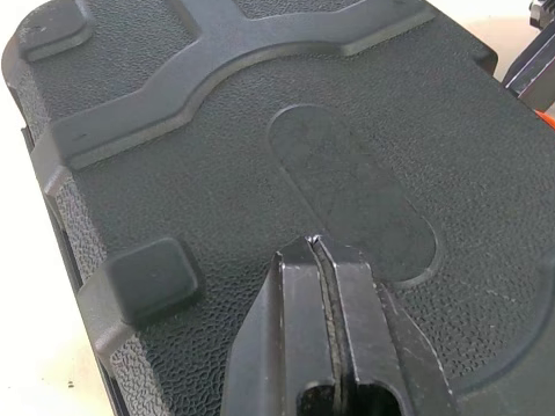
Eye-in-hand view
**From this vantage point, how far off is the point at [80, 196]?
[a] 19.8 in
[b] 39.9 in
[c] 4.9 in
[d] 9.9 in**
c

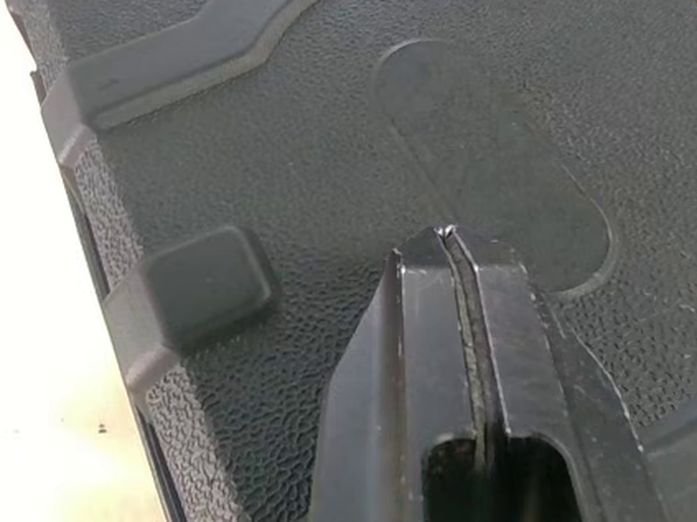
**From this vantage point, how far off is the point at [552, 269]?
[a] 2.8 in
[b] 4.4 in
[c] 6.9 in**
b

